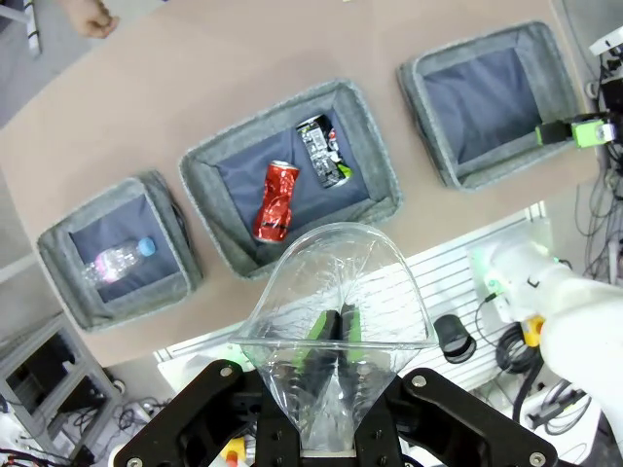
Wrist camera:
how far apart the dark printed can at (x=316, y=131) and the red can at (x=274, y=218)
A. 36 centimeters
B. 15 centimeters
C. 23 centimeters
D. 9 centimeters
B
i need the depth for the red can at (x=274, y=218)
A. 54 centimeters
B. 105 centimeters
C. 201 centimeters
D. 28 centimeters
A
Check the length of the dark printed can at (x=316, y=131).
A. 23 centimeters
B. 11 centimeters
B
